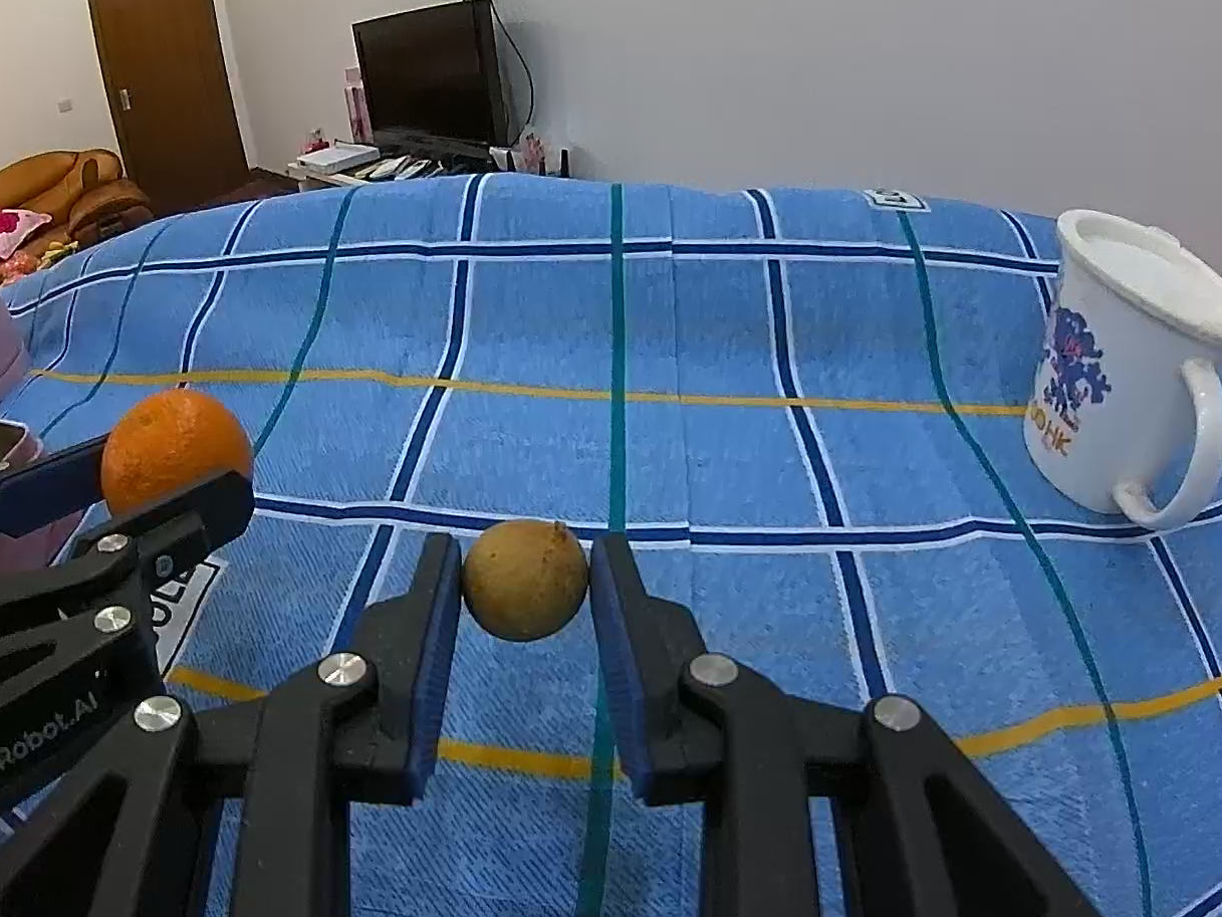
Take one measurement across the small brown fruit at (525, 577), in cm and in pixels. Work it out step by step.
True span ≈ 2.4 cm
Edges: (525, 519), (525, 642)
Span in pixels = 642 − 519 = 123 px
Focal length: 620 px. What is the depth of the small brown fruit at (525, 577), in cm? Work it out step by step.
Depth = focal length × true span / span in pixels = 620 × 2.4 / 123 = 12.1 cm
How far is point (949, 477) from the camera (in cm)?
19.3
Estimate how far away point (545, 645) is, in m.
0.166
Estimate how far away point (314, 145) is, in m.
2.343
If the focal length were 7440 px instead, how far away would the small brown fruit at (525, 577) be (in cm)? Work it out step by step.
Depth = focal length × true span / span in pixels = 7440 × 2.4 / 123 = 145.2 cm
